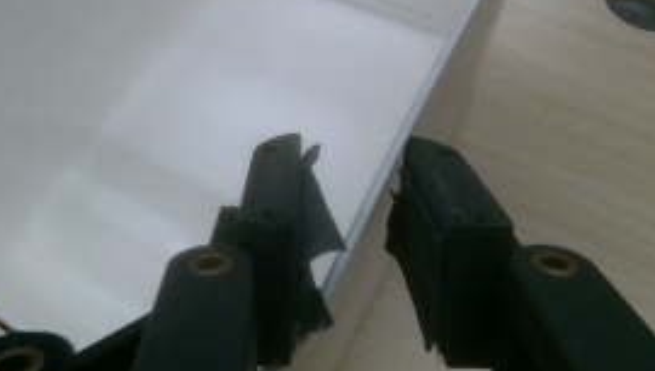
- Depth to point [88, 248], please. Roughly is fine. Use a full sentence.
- In camera coordinates, point [88, 248] has a depth of 24 centimetres.
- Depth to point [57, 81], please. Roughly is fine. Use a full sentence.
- In camera coordinates, point [57, 81] has a depth of 25 centimetres.
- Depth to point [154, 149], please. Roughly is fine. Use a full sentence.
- In camera coordinates, point [154, 149] has a depth of 27 centimetres.
